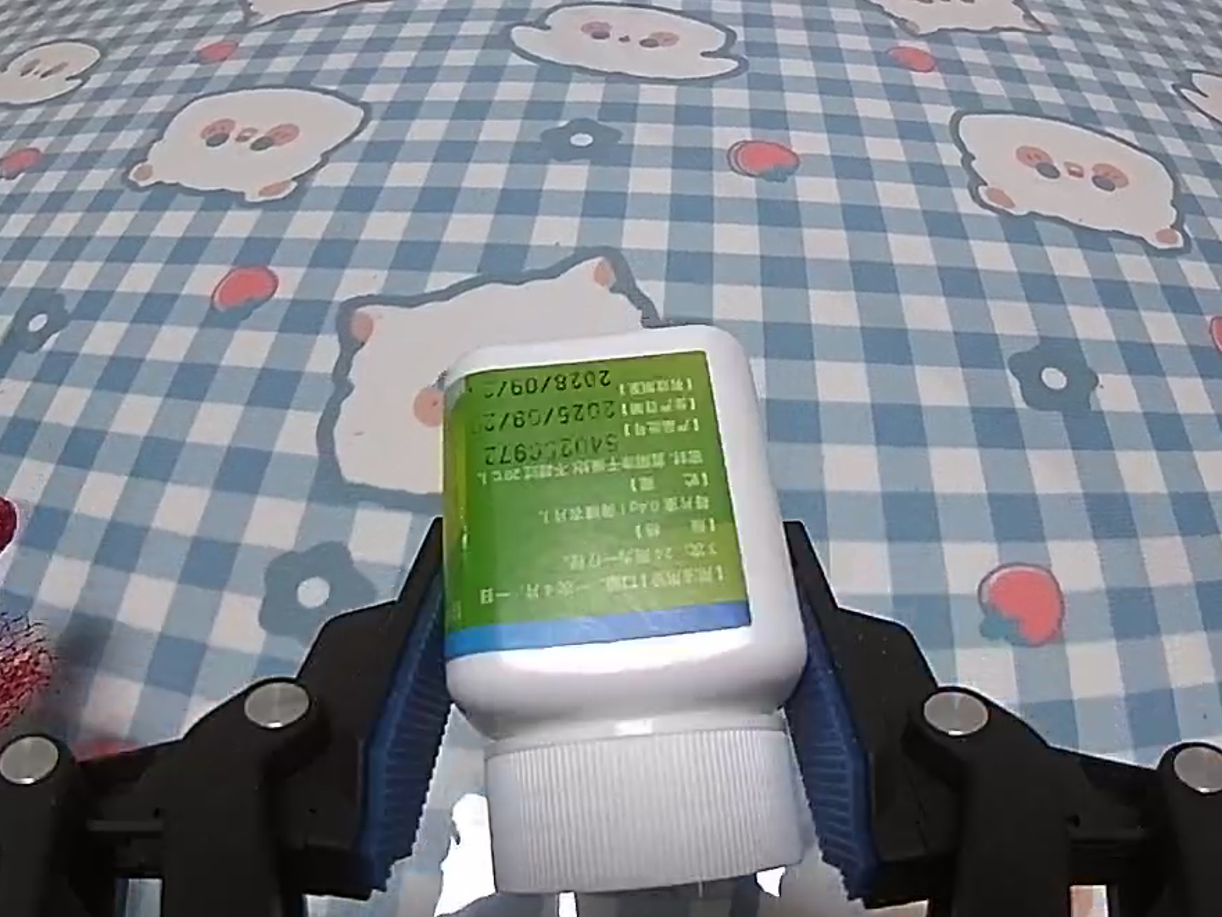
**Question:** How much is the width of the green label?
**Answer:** about 32 mm

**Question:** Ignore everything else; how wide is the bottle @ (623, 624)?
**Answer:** about 38 mm

